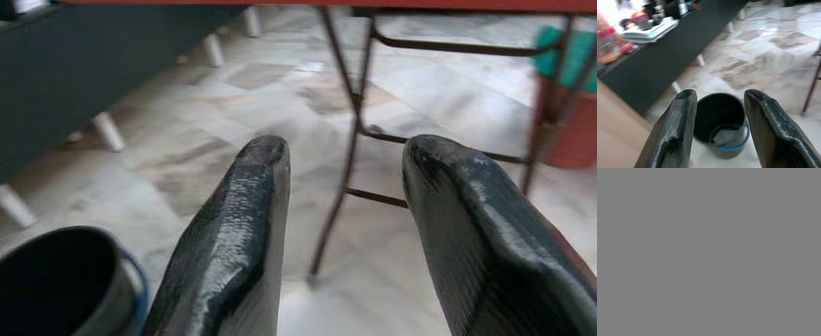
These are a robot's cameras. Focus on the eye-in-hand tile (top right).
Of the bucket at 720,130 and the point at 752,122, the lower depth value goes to the point at 752,122.
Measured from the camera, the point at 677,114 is 64 mm away.
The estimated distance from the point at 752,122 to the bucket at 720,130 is 852 mm.
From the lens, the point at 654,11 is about 883 mm away.
